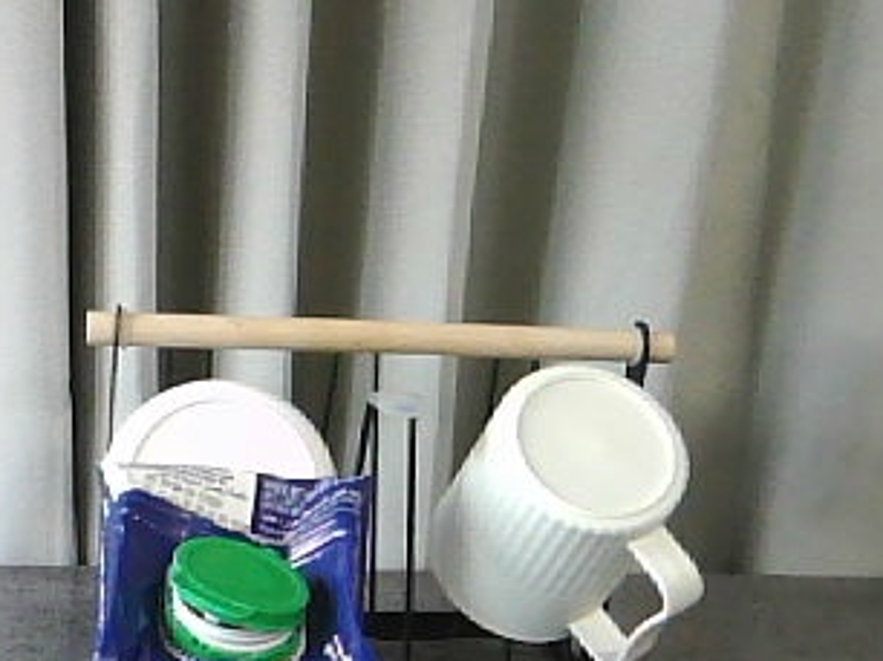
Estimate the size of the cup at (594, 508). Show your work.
Actual size: about 11.5 cm
Opposite edges: (515, 639), (657, 405)
Size in the image = sqrt((657 - 515)^2 + (639 - 405)^2) = 274 px
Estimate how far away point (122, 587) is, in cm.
29.8
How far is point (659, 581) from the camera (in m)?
0.525
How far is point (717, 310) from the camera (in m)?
0.807
